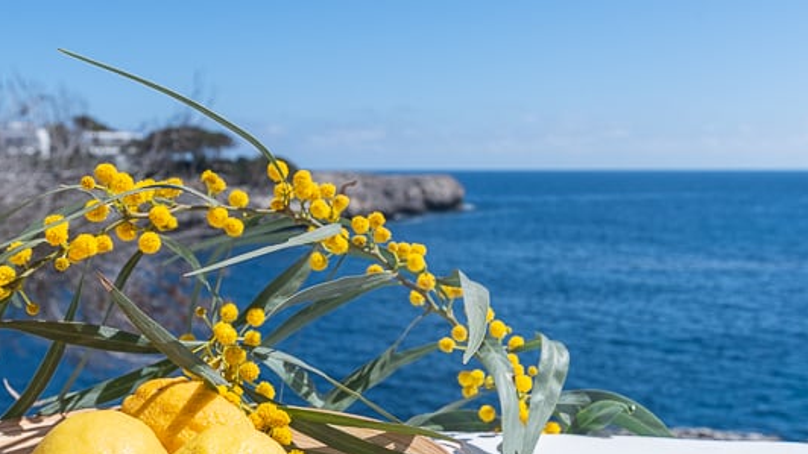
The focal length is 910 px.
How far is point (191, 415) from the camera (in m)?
0.702
